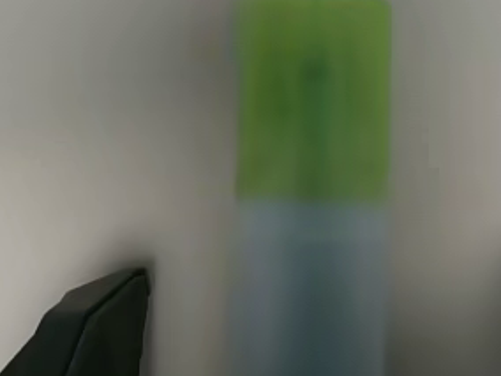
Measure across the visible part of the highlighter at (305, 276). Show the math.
True size ~ 2.8 cm
Opposite edges: (232, 275), (387, 279)
Apparent size = sqrt((387 - 232)**2 + (279 - 275)**2) = 155 px
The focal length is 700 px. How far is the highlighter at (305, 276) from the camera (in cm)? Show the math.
Distance from the camera = focal length * true size / apparent size = 700 * 2.8 / 155 = 12.6 cm
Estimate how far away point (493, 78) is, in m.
0.12
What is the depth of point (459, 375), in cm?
12.4
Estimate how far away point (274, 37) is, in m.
0.12
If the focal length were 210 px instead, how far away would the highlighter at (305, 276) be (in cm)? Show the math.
Distance from the camera = focal length * true size / apparent size = 210 * 2.8 / 155 = 3.8 cm
